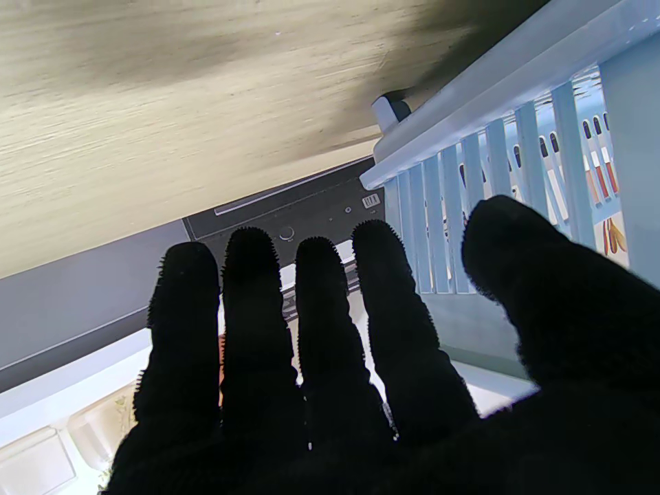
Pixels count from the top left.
sensor-to-point (336, 80) distance (centimetres) ... 24.4
z offset point (110, 293) from point (329, 111) (centimetres) ... 18.7
point (113, 269) depth from viewpoint (centimetres) ... 48.4
point (91, 361) distance from viewpoint (centimetres) ... 45.4
front-most of point (452, 298), point (137, 181) ... point (452, 298)
d(point (137, 181), point (336, 80)) (centimetres) ... 16.4
